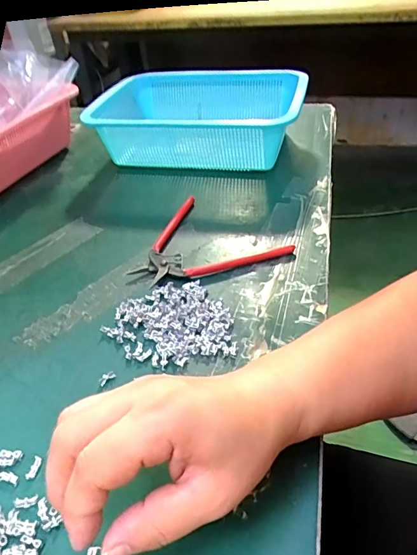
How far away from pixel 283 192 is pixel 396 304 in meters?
0.235

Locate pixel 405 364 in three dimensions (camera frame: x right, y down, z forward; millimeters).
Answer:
(119, 52, 265)

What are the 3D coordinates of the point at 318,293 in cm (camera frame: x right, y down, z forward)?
(9.2, 1.3, 36.9)

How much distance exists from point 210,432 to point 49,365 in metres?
0.188

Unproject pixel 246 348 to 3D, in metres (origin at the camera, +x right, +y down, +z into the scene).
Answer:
(0.028, 0.053, 0.327)

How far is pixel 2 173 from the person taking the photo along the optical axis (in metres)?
0.529

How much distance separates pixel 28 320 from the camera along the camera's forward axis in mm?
375

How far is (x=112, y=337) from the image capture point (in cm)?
34.9

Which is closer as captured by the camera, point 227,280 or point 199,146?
point 227,280

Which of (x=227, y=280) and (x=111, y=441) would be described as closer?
(x=111, y=441)

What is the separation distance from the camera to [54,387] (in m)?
0.318

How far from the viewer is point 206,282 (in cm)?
38.8

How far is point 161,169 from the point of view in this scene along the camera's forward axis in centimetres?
55.6

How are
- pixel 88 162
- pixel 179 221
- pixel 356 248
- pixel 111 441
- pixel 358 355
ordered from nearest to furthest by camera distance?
pixel 111 441 → pixel 358 355 → pixel 179 221 → pixel 88 162 → pixel 356 248

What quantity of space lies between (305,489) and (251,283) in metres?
0.180

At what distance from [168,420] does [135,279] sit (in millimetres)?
227

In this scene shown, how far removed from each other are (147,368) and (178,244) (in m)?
0.151

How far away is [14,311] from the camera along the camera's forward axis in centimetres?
38.5

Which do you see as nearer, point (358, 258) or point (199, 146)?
point (199, 146)

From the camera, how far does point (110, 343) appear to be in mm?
344

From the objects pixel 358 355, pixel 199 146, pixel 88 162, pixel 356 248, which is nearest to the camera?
pixel 358 355

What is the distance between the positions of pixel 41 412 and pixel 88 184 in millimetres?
330

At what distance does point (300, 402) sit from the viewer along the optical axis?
0.227 meters
